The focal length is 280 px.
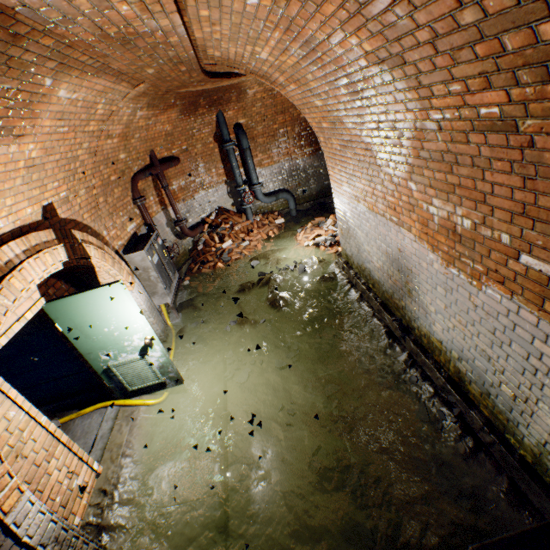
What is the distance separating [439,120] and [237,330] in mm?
4731

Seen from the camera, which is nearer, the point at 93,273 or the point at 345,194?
the point at 93,273

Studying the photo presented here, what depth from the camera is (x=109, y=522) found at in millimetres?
3168

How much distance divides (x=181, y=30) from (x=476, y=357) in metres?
4.14

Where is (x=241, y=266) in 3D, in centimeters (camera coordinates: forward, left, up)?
(820, 101, 24)

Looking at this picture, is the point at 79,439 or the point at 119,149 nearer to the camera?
the point at 79,439

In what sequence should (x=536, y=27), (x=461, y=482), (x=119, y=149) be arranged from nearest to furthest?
1. (x=536, y=27)
2. (x=461, y=482)
3. (x=119, y=149)

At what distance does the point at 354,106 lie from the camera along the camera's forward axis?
3.03 meters

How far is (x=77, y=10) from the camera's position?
161 centimetres

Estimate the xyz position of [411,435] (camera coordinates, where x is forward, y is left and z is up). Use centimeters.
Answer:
(340, -169, -198)

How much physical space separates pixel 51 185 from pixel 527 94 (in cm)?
474

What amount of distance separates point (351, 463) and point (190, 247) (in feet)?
23.7

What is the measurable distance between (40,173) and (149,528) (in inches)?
173

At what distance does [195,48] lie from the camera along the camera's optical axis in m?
3.43

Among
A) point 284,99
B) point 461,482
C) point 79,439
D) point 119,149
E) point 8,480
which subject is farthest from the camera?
point 284,99

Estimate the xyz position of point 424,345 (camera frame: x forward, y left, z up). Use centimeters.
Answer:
(385, -209, -98)

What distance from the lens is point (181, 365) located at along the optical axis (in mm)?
5340

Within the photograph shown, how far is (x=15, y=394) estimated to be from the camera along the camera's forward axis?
288 cm

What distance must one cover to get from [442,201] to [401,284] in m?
1.65

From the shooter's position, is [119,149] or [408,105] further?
[119,149]

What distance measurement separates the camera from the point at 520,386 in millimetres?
2371

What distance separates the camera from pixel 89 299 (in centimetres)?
367

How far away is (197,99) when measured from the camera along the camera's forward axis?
6863 mm
